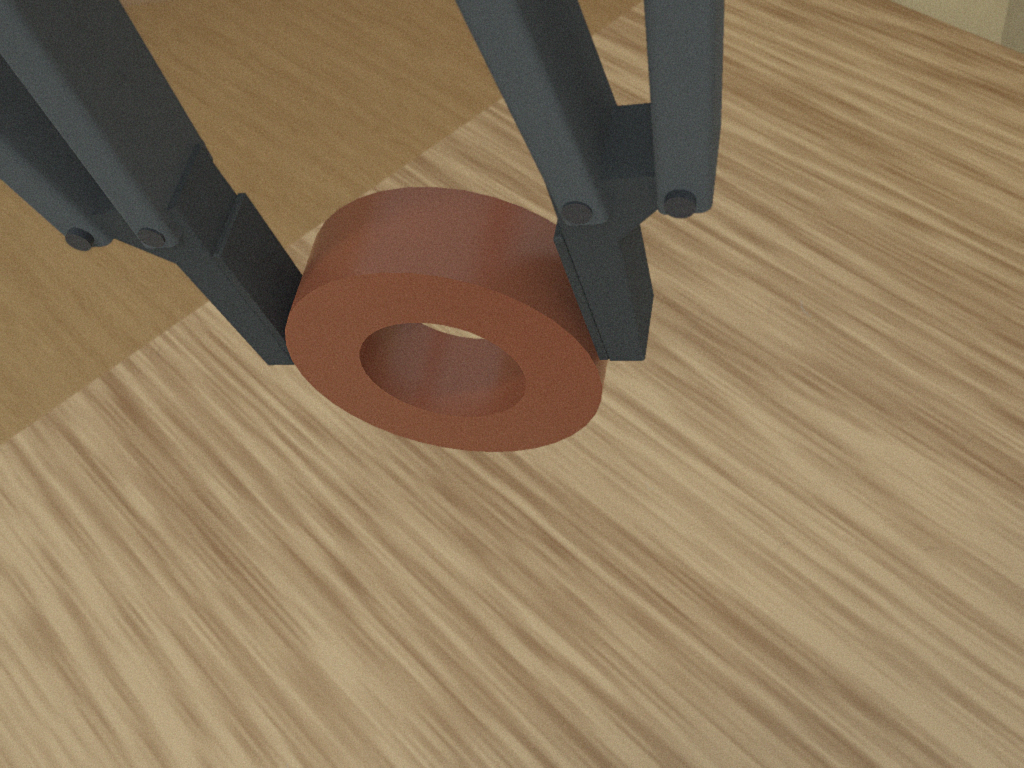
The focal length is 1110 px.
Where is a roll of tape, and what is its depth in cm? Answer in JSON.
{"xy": [455, 284], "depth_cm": 18.3}
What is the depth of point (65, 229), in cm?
19.0
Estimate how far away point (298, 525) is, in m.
0.475
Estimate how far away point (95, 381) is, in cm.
54.1
